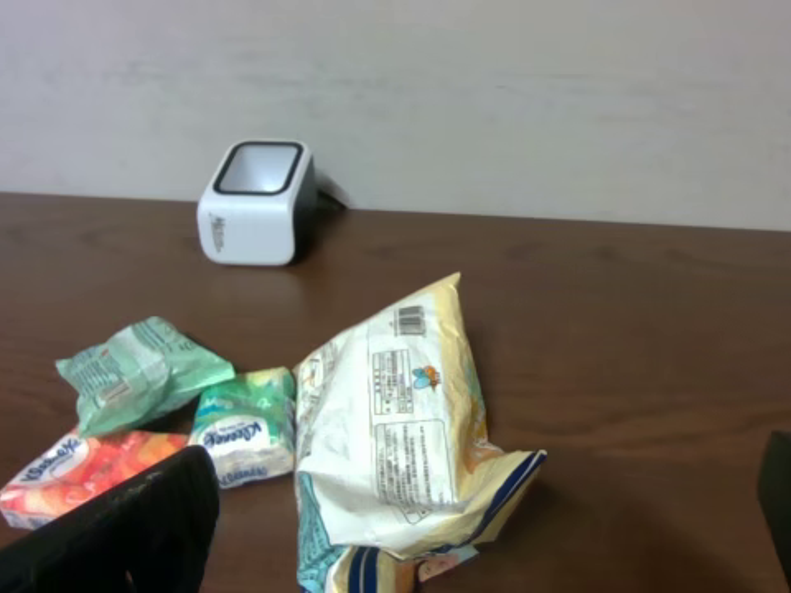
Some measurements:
The distance from the camera to the orange packet at (88, 463) is 26.6 cm.
The arm's lateral step to align the jaws with the orange packet at (88, 463) is 19.6 cm to the left.
Along the tool axis, the teal pack at (244, 414) sits beyond the tool tip by 16.0 cm.
Looking down the gripper's axis, the fingertips are behind the small blue-green packet at (139, 376) by 18.1 cm.
Measured sideways from the fingers, the position of the teal pack at (244, 414) is 12.5 cm to the left.
